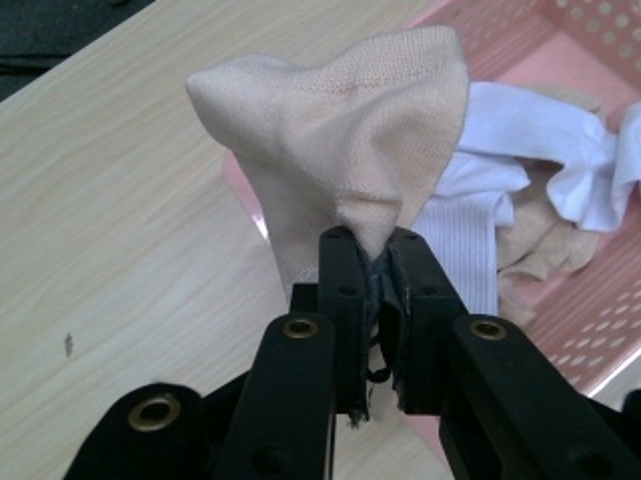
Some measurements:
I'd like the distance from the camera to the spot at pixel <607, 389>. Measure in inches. 10.5
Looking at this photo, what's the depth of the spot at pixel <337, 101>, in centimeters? 10.6
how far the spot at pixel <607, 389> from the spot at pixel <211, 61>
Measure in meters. 0.379
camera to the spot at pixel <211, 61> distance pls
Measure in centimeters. 36.6
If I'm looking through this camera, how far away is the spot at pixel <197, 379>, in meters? 0.293
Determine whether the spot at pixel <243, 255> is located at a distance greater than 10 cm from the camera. yes
